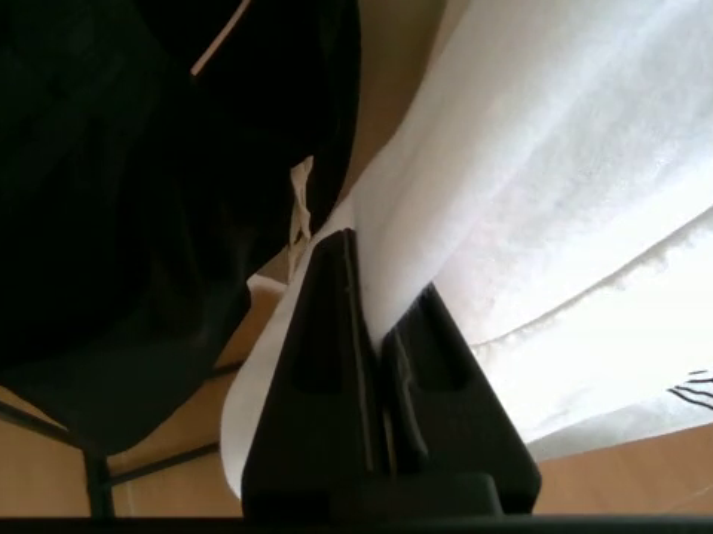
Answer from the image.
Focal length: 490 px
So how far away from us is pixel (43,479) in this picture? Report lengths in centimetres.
92.9 centimetres
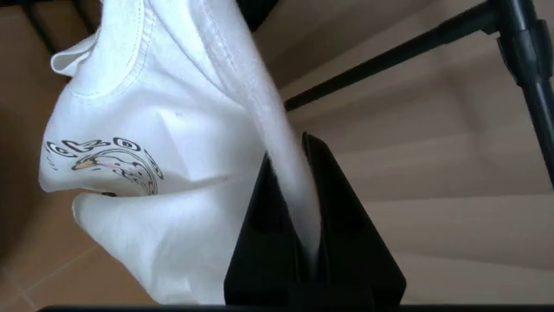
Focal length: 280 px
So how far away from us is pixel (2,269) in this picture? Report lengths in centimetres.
79.5 centimetres
